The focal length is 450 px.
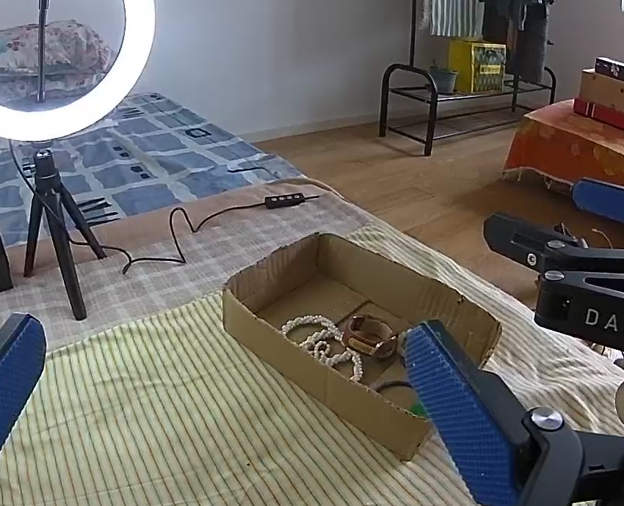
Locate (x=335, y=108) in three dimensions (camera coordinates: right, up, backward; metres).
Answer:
(0.133, 0.734, -2.241)

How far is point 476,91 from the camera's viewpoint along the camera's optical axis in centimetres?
216.2

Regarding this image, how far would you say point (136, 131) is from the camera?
116.0 centimetres

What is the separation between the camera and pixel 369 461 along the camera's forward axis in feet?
1.192

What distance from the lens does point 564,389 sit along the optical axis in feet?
1.390

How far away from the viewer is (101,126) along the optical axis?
1.184 m

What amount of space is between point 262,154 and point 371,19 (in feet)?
5.003

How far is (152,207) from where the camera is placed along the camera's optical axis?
766 millimetres

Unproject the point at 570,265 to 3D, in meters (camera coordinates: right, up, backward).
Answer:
(0.100, -0.008, -0.154)

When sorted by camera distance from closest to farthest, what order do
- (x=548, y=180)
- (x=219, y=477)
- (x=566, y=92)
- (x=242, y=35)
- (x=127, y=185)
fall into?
1. (x=219, y=477)
2. (x=127, y=185)
3. (x=548, y=180)
4. (x=242, y=35)
5. (x=566, y=92)

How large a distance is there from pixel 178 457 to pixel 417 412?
0.216 meters

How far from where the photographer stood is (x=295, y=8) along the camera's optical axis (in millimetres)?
1847

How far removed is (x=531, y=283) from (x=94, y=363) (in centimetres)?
112.6

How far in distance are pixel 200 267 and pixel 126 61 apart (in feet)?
0.935

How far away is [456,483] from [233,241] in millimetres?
457

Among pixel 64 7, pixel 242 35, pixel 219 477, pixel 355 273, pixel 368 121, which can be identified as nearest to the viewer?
pixel 219 477

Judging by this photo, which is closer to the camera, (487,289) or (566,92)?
(487,289)

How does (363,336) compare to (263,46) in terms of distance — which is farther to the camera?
(263,46)

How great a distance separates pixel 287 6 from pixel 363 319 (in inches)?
70.01

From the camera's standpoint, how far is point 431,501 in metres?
0.326

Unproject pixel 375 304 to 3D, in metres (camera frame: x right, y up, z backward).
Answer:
(0.077, -0.063, -0.541)

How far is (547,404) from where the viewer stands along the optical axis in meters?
0.411

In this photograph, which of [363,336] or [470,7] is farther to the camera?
[470,7]
